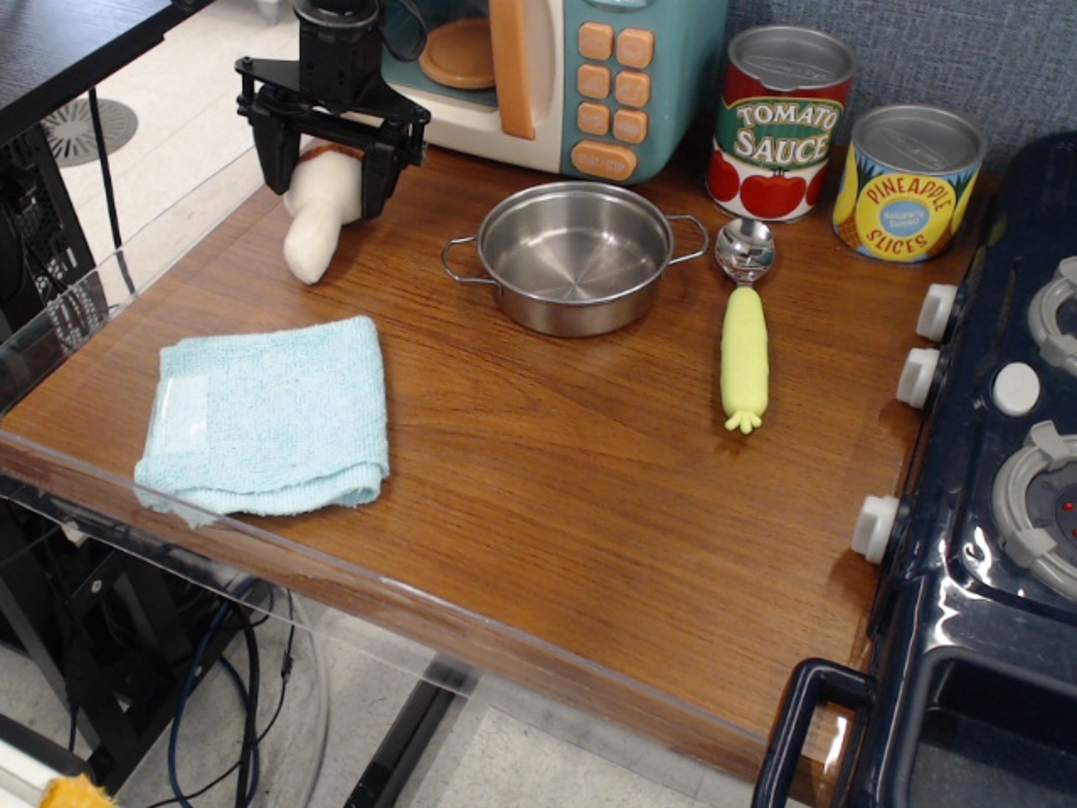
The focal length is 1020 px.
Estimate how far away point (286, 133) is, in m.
0.540
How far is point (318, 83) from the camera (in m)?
0.502
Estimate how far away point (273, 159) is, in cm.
53.7
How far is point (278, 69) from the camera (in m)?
0.518
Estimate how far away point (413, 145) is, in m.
0.525
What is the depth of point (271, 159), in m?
0.538
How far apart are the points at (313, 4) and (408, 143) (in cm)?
8.3
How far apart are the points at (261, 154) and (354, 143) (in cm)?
5.0
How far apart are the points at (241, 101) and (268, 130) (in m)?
0.022
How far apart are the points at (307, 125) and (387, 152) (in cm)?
4.8
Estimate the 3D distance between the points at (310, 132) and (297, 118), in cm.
0.9
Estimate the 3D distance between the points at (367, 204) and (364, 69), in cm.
7.0
